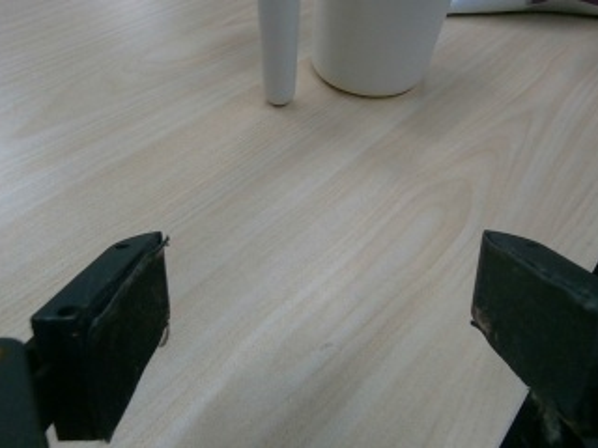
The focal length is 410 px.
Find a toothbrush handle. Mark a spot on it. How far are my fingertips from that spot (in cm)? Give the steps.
Where the fingertips would meet: at (324, 251), depth: about 11.4 cm
Toothbrush handle: at (284, 51), depth: about 19.8 cm
Ahead = object depth - fingertip depth = 19.8 - 11.4 = 8.4 cm
Right of the fingertips: about -1.2 cm
Down from the fingertips: about -9.2 cm
Straight-line distance = sqrt(ahead^2 + right^2 + down^2) = sqrt(8.4^2 + (-1.2)^2 + (-9.2)^2) = 12.5 cm
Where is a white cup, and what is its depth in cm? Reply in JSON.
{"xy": [376, 34], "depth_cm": 20.2}
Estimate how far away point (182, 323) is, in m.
0.145
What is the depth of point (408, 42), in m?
0.206
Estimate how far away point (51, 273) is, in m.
0.156
